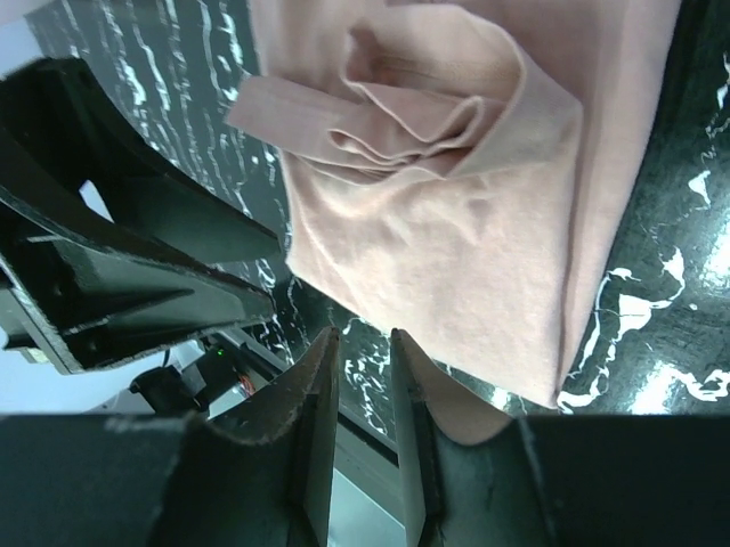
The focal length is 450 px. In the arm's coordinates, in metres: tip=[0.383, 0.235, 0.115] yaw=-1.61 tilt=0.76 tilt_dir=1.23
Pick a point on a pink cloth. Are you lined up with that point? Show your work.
Pink cloth: at (462, 143)
Where the gripper would land if it went straight down: (489, 236)
Error right in the image ~ 0.003 m
Error up in the image ~ 0.054 m
Image right, in the arm's axes = (cos(yaw), sin(yaw)) = (cos(-1.61), sin(-1.61)) = (-0.039, -0.999)
Image up, in the arm's axes = (-sin(yaw), cos(yaw)) = (0.999, -0.039)
Move = error right * image right + error up * image up = 0.003 * (-0.039, -0.999) + 0.054 * (0.999, -0.039) = (0.054, -0.005) m
Target = tip + move = (0.383, 0.235) + (0.054, -0.005) = (0.437, 0.230) m
Distance to move = sqrt(0.054**2 + (-0.005)**2) = 0.054 m
Lined up (within 0.02 m)? 0.054 >= 0.02, so no
